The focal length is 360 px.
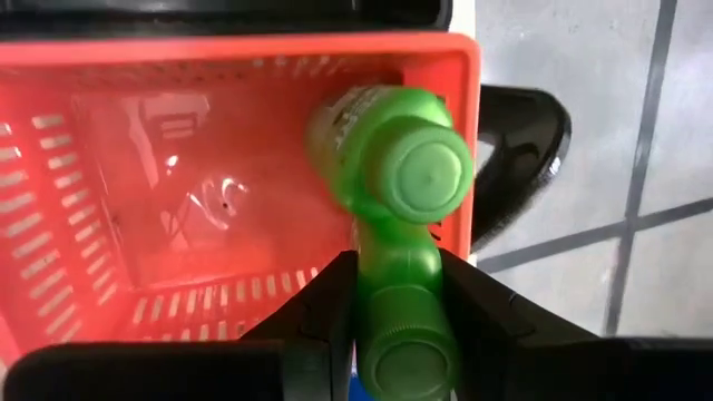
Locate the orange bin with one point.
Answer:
(167, 67)

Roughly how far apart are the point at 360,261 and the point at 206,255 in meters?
0.104

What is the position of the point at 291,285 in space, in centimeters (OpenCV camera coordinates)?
(-3.4, 4.0, 17.0)

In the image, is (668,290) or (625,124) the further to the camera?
(668,290)

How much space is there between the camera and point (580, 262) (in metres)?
1.497

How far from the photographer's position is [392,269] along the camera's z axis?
3.30 inches

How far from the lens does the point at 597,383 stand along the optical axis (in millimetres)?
40

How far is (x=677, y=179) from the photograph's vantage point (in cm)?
150.3

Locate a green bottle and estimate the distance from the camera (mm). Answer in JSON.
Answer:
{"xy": [397, 333], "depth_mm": 72}

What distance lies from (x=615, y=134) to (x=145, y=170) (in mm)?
1576

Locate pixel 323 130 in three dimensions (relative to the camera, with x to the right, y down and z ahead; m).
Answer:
(-0.013, -0.023, 0.118)

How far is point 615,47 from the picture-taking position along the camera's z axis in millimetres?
1197

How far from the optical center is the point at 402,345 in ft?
0.236

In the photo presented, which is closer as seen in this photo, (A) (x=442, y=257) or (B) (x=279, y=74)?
(A) (x=442, y=257)

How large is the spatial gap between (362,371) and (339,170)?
48 millimetres

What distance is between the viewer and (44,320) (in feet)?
0.369

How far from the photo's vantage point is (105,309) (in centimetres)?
14.2

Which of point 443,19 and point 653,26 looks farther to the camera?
point 653,26
